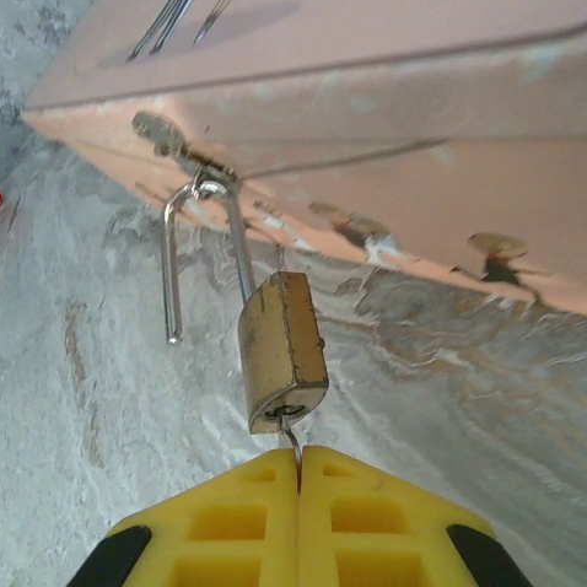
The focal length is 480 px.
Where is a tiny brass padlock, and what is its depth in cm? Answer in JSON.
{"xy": [283, 359], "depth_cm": 8.8}
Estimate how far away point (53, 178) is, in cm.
40.7
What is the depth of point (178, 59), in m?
0.124
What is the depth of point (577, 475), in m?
0.106
